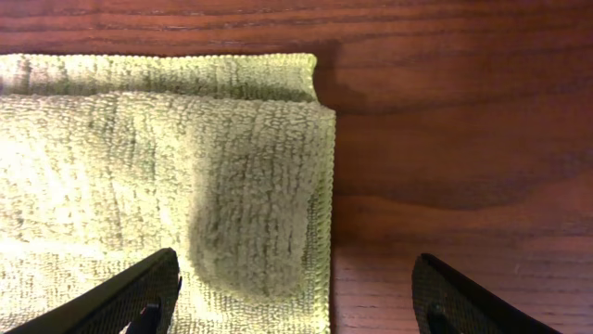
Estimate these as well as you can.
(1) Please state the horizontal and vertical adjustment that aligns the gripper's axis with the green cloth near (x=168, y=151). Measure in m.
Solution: Left: 0.042 meters, then up: 0.033 meters
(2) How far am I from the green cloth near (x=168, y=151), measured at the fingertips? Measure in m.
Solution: About 0.058 meters
